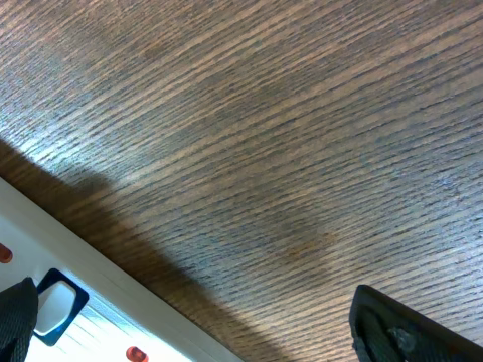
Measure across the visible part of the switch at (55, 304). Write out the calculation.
True size ~ 1.6 cm
Endpoints: (52, 329), (59, 281)
Size in pixels = sqrt((59 - 52)**2 + (329 - 281)**2) = 49 px
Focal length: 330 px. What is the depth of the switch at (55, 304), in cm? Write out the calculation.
Distance from the camera = focal length * true size / size in pixels = 330 * 1.6 / 49 = 10.8 cm
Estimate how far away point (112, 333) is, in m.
0.103
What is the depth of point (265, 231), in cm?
10.9
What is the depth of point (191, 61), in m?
0.101
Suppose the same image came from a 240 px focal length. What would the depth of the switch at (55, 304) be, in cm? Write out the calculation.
Distance from the camera = focal length * true size / size in pixels = 240 * 1.6 / 49 = 7.8 cm
